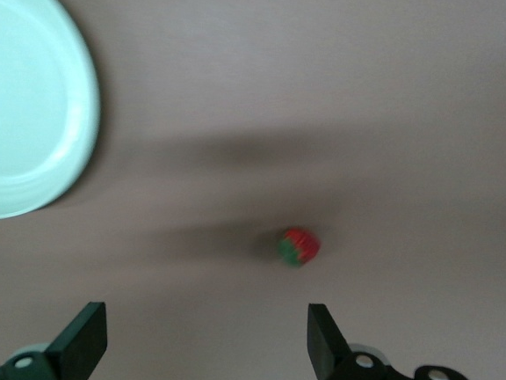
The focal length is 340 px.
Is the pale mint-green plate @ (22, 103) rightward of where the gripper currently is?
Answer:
no
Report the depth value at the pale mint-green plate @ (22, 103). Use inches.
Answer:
11 inches
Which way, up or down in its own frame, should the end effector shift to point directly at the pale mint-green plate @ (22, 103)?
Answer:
up
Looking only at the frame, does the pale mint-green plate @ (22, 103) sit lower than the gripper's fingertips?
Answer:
no
